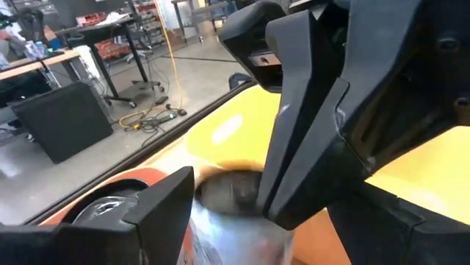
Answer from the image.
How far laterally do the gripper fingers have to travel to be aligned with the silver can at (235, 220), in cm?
1.1 cm to the left
